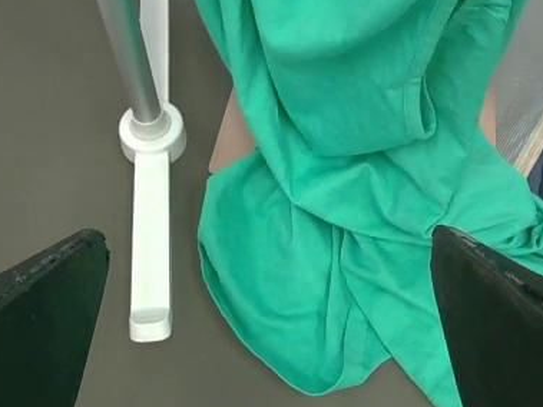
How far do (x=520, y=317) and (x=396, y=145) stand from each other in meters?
0.282

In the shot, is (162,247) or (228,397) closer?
(228,397)

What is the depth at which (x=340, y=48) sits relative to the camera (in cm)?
31.2

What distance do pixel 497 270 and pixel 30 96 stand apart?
0.525m

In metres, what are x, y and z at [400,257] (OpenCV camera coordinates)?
(0.095, 0.039, 0.418)

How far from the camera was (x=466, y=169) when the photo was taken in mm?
387

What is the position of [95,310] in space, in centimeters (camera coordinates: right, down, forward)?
(-4.5, 2.7, 14.3)

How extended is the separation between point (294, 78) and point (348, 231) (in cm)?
13.3

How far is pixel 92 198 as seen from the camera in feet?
1.590

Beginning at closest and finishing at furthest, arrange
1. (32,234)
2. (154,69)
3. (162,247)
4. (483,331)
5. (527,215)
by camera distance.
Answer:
(483,331) → (527,215) → (162,247) → (32,234) → (154,69)

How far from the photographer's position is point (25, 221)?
1.563 feet

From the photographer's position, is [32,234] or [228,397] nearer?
[228,397]

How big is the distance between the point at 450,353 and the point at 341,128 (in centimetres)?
25.7

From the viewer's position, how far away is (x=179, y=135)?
1.587 ft

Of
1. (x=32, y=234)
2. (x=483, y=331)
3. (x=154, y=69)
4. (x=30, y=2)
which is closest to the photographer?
(x=483, y=331)

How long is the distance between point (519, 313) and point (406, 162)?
0.947 feet

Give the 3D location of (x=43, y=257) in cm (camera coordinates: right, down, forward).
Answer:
(-4.9, 1.1, 12.0)

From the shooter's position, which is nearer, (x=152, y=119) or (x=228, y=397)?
(x=228, y=397)

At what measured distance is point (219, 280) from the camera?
0.433m

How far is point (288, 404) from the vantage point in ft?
1.332

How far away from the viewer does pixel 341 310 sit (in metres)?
0.423

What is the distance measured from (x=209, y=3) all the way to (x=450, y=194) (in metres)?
0.211

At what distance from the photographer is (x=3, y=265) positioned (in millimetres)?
459
